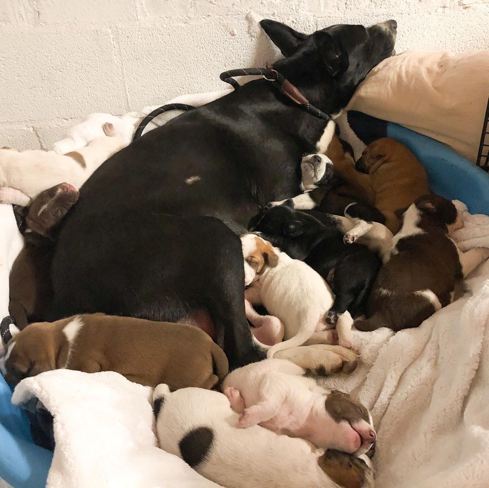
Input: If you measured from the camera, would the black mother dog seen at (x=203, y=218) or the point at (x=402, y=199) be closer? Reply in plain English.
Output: The black mother dog seen at (x=203, y=218), I think.
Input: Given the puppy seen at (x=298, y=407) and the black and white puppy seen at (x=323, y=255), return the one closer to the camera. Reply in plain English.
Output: The puppy, I think.
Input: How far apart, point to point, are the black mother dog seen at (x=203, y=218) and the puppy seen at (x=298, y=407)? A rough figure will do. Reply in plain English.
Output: 33 centimetres
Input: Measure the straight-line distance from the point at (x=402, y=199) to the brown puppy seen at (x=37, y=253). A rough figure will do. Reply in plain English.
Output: ~65 centimetres
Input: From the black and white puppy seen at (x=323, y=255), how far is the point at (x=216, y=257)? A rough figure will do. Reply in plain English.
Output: Close to 22 centimetres.
